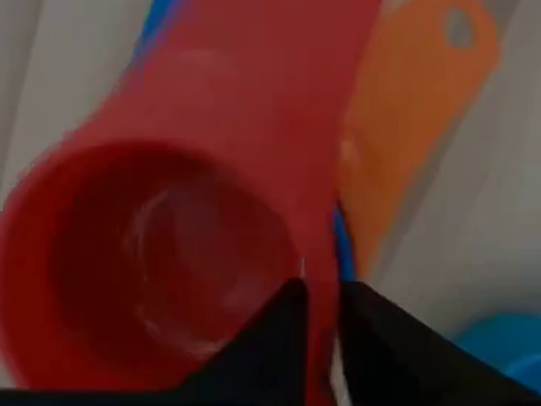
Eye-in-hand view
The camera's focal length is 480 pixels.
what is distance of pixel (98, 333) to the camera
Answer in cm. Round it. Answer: 12 cm.
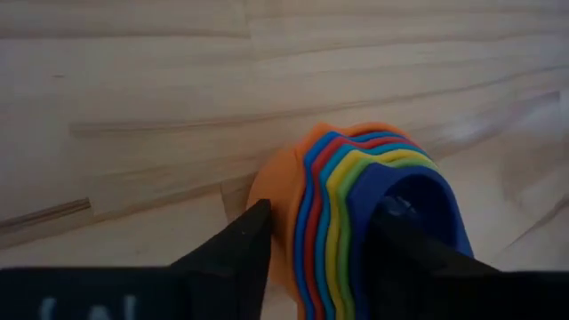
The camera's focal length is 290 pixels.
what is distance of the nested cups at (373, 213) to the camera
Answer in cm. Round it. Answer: 9 cm.
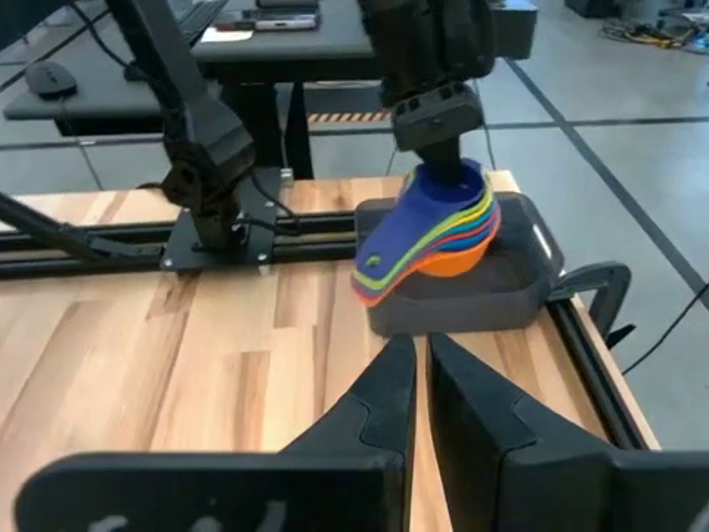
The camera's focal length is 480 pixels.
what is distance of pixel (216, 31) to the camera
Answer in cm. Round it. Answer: 79 cm.
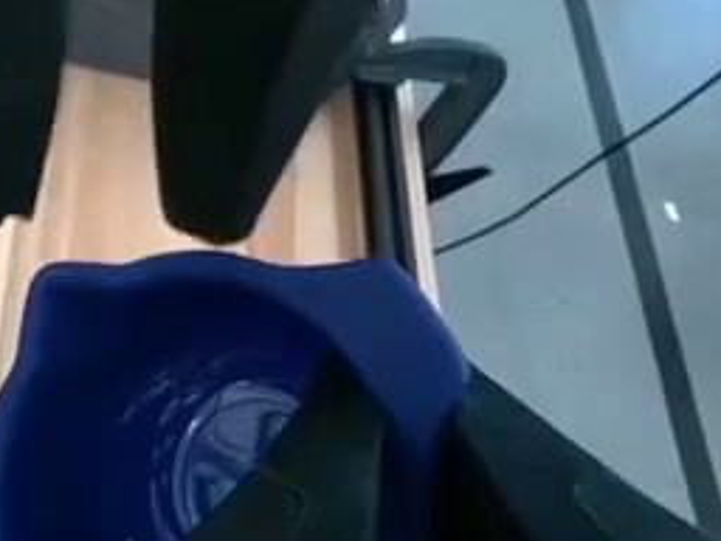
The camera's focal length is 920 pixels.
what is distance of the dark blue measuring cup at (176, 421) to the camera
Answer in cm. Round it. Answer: 11 cm.
